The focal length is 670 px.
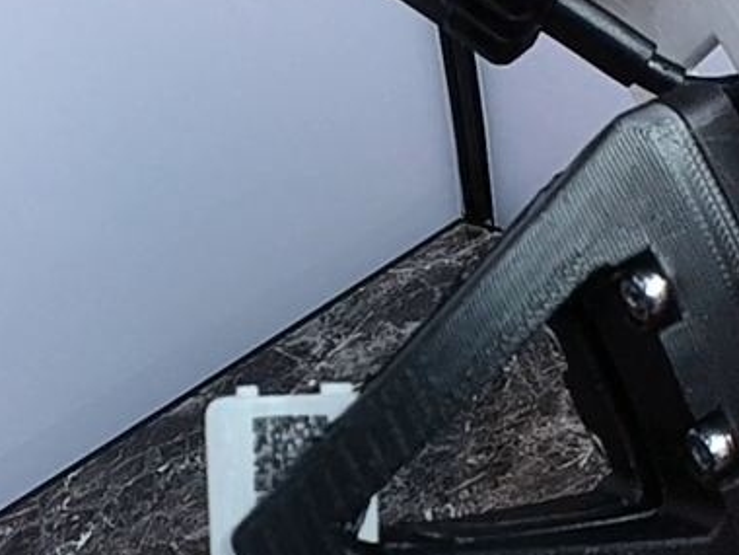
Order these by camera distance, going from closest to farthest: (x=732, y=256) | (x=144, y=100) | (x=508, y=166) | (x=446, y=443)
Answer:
(x=732, y=256) → (x=446, y=443) → (x=144, y=100) → (x=508, y=166)

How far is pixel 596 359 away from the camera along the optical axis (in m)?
0.10

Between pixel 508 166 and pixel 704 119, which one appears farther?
pixel 508 166

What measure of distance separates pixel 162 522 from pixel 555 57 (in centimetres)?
64.4

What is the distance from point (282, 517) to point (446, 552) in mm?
22

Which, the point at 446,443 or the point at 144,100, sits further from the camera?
the point at 144,100

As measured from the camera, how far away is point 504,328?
7.8 centimetres

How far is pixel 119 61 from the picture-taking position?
1.771 feet

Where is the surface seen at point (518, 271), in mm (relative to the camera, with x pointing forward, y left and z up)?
(77, -17, 1)

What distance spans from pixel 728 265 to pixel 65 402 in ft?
2.00

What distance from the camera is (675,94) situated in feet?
0.25

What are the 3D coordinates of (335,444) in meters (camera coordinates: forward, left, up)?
(0.082, 0.004, -0.021)

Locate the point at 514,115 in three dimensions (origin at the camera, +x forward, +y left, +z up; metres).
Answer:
(0.825, -0.187, 0.205)

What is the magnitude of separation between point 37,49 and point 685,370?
553 mm

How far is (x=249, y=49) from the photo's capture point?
63.0 cm

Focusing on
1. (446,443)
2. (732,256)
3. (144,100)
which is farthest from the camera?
(144,100)

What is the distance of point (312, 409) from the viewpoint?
3.63 inches

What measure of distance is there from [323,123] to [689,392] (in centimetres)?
67.2

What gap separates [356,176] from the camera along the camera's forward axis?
76.5 centimetres

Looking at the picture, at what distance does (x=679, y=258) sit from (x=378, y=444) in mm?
43

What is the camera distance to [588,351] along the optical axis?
9.7 cm

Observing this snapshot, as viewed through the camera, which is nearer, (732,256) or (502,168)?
(732,256)

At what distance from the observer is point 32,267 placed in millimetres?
526
